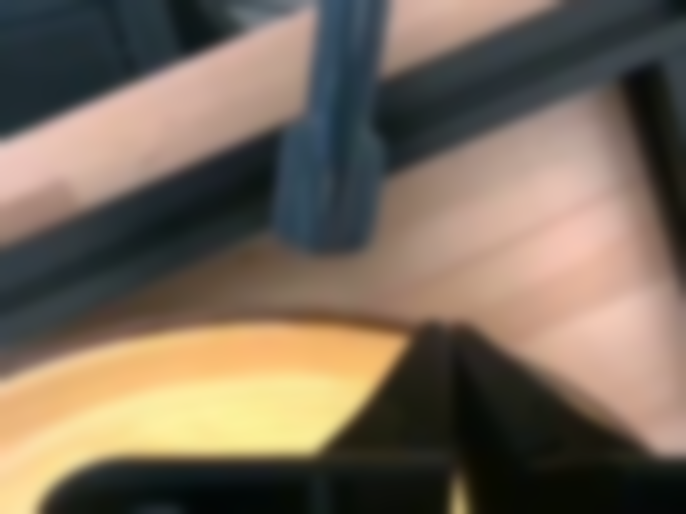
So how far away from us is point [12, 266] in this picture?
6.0 inches
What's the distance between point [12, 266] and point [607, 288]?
6.9 inches
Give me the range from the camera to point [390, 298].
6.7 inches
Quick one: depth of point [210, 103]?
6.1 inches
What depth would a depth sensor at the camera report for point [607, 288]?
6.5 inches
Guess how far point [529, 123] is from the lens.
6.1 inches
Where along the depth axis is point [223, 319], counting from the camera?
5.9 inches
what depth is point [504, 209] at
6.4 inches
